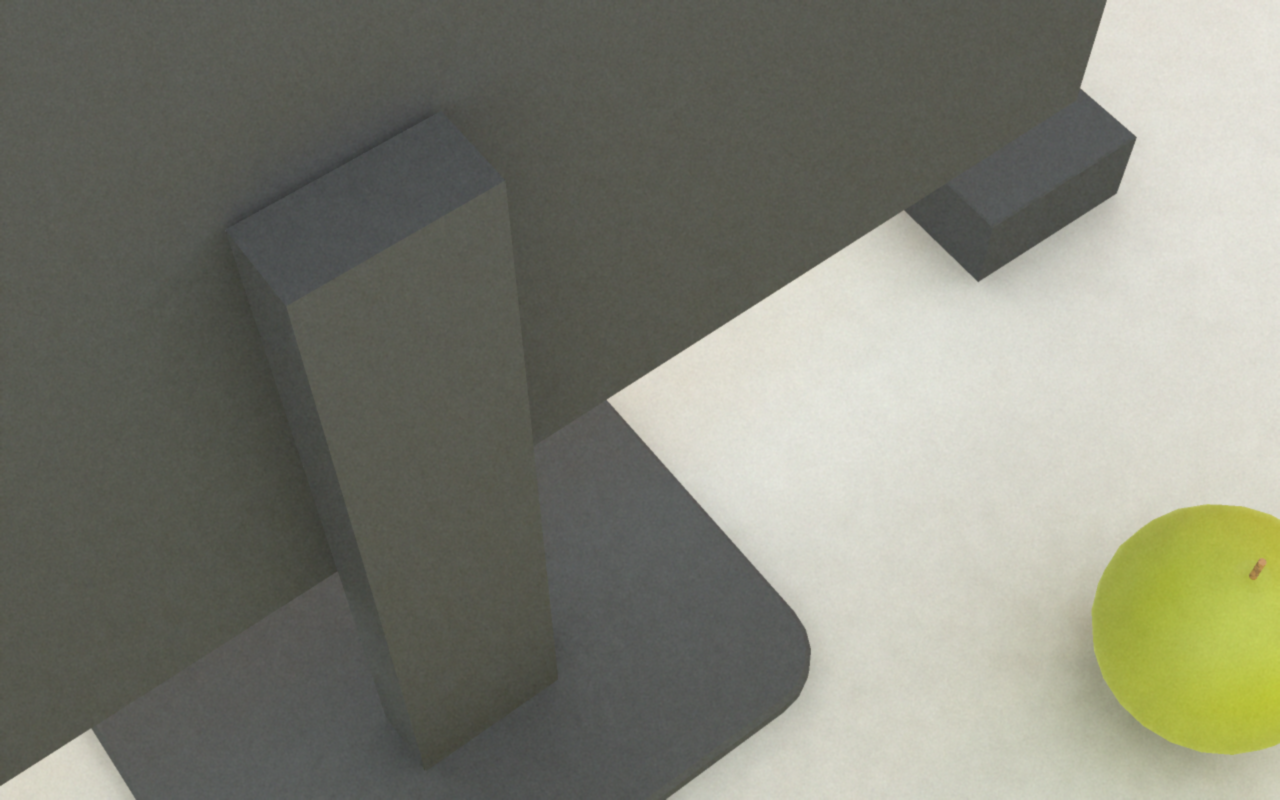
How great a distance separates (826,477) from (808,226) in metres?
0.143

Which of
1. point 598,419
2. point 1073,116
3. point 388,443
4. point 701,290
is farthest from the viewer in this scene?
point 1073,116

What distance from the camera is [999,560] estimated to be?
25.27 inches

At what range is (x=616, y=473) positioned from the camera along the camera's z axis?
25.61 inches

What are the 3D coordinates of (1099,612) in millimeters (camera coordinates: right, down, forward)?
(153, 71, 582)

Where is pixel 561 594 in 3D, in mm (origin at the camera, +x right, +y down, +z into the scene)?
(-28, 69, 624)

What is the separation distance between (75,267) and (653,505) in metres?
0.320

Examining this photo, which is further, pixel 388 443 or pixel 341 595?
pixel 341 595

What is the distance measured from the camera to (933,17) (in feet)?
1.649

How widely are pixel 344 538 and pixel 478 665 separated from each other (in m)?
0.106

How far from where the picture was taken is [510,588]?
528 mm

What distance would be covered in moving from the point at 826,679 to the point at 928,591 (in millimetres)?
52

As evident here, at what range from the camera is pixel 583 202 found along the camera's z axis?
45.5 centimetres

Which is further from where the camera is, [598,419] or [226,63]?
[598,419]

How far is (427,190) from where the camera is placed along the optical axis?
37.7 centimetres

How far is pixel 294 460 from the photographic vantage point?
45.4 centimetres

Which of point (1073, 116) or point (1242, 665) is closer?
point (1242, 665)

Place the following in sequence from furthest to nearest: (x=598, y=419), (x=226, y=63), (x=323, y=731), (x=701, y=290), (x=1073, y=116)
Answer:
(x=1073, y=116)
(x=598, y=419)
(x=323, y=731)
(x=701, y=290)
(x=226, y=63)

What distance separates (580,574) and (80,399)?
0.273 m

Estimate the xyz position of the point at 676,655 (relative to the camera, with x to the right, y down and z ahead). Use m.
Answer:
(0.013, 0.089, 0.611)

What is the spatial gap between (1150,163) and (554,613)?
0.327 m

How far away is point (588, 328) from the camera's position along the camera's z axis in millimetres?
503

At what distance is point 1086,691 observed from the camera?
61.4cm
